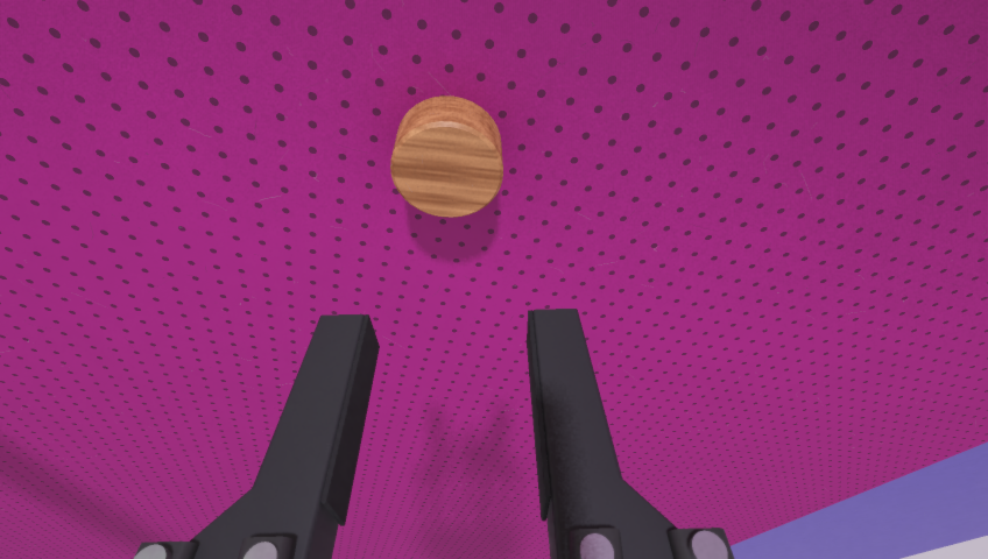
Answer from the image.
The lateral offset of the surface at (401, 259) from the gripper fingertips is 3 centimetres to the left.
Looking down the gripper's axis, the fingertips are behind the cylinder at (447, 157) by 8 centimetres.
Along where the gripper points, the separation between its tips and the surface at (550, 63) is 10 centimetres.
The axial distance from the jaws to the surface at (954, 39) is 10 centimetres.
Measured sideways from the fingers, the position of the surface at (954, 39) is 17 centimetres to the right.
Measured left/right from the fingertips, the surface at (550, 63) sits 3 centimetres to the right.
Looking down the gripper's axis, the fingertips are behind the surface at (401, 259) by 10 centimetres.
